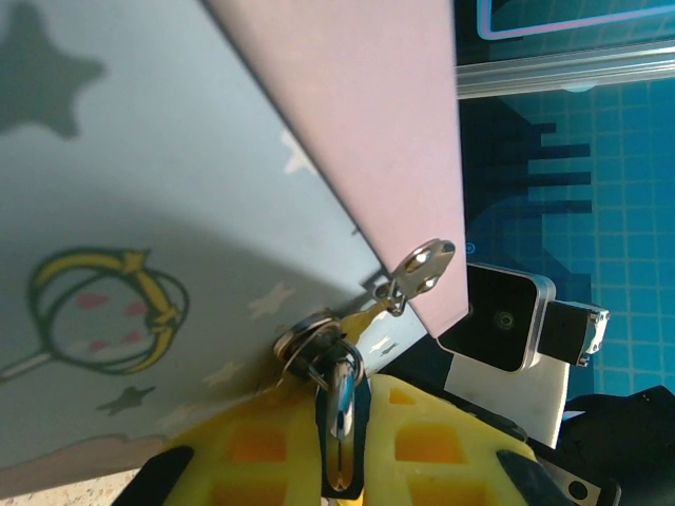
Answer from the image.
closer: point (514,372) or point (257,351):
point (257,351)
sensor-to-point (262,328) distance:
2.6 inches
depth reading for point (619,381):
21.5 inches
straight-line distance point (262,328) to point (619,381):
25.2 inches
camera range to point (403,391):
3.3 inches
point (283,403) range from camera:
3.0 inches
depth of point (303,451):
2.4 inches
